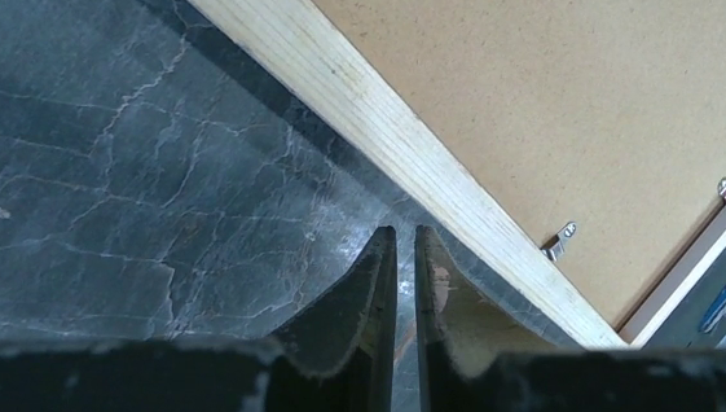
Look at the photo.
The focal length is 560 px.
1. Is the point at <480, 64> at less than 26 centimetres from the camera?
Yes.
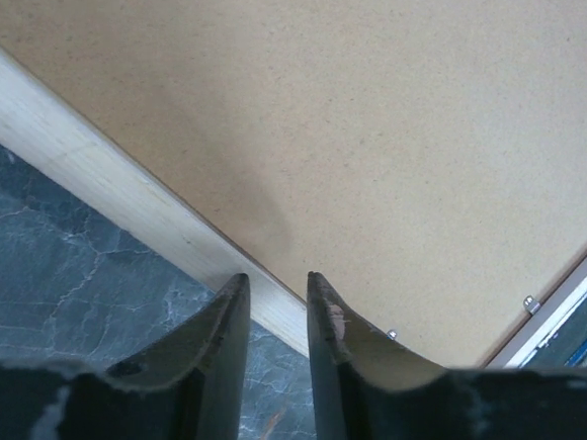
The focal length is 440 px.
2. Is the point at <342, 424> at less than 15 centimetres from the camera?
Yes.
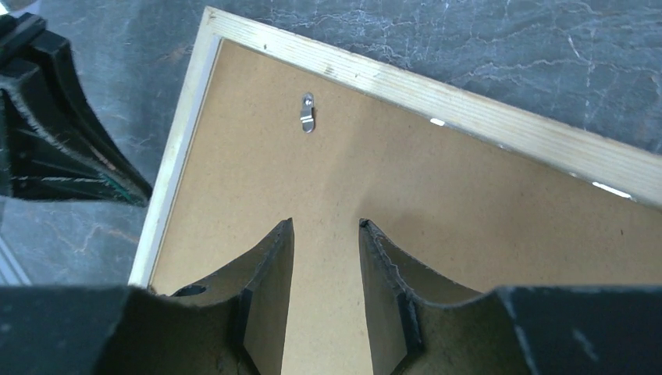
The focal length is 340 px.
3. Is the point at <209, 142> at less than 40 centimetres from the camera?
Yes.
